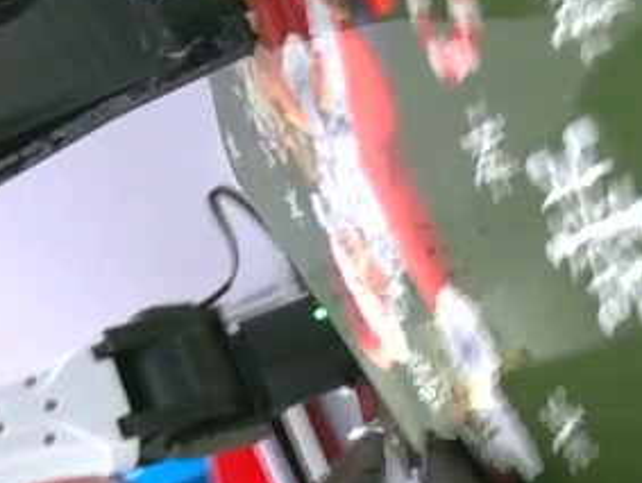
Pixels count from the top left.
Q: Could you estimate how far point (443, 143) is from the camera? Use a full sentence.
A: Point (443, 143) is at a depth of 99 mm.
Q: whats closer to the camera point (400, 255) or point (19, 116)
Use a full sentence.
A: Of point (400, 255) and point (19, 116), the camera is closer to point (400, 255).
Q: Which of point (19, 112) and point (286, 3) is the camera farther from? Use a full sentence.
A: Of the two, point (19, 112) and point (286, 3), the farther is point (19, 112).
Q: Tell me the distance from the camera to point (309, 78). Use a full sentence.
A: The depth at point (309, 78) is 141 mm.
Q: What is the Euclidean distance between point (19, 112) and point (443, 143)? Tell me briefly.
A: Straight-line distance, point (19, 112) to point (443, 143): 95 mm.
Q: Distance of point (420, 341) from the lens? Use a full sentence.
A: The distance from the camera to point (420, 341) comes out to 135 mm.
